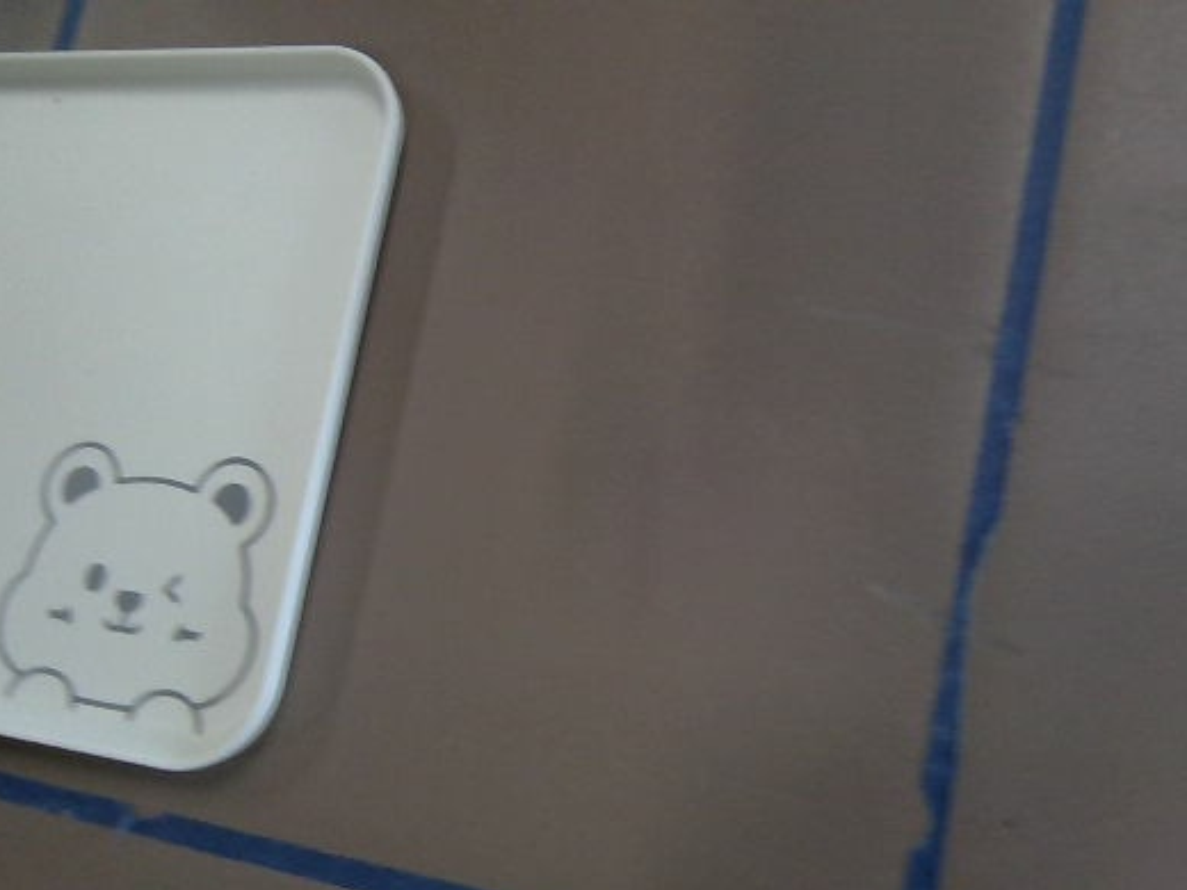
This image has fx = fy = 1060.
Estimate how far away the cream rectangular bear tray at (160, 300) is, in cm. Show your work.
True span ≈ 28.2 cm
Opposite edges: (178, 51), (178, 770)
Apparent span = 770 − 51 = 719 px
Distance from the camera = focal length × true span ÷ apparent span = 1060 × 28.2 ÷ 719 = 41.6 cm
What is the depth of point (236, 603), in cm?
37.3
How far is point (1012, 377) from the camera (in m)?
0.325
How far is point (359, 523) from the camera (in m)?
0.367
